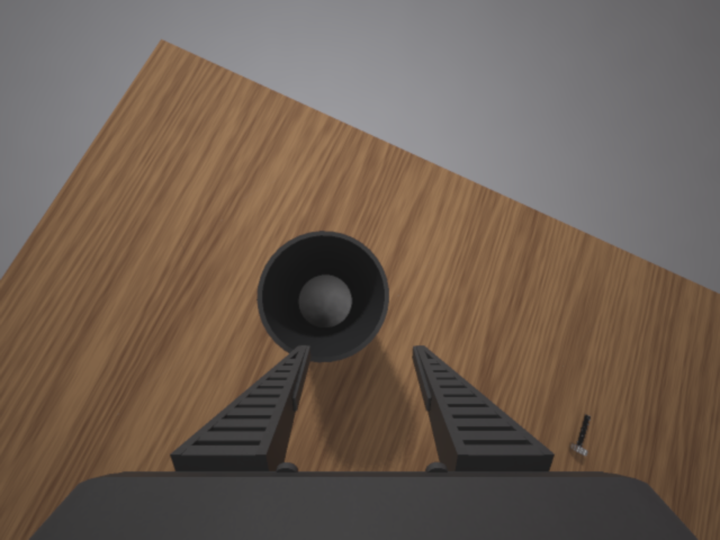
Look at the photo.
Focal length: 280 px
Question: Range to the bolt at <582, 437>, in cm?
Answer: 27.9 cm

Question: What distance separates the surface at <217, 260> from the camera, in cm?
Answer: 27.1 cm

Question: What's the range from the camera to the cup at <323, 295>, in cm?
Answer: 27.4 cm

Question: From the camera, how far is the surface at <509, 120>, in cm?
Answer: 139.3 cm

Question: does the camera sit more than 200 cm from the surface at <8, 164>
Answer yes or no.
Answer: no

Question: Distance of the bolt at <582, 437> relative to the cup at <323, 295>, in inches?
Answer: 11.5 in

